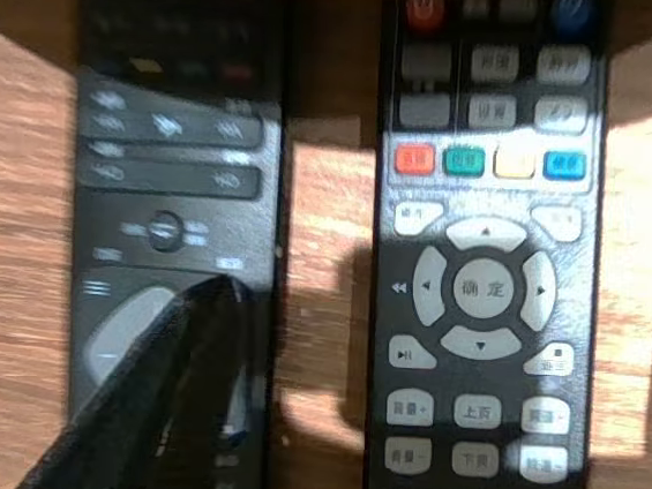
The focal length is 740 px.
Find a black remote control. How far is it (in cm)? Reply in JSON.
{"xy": [491, 59], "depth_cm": 15.0}
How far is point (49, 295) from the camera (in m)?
0.19
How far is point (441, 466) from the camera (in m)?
0.15
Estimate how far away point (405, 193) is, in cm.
15.3
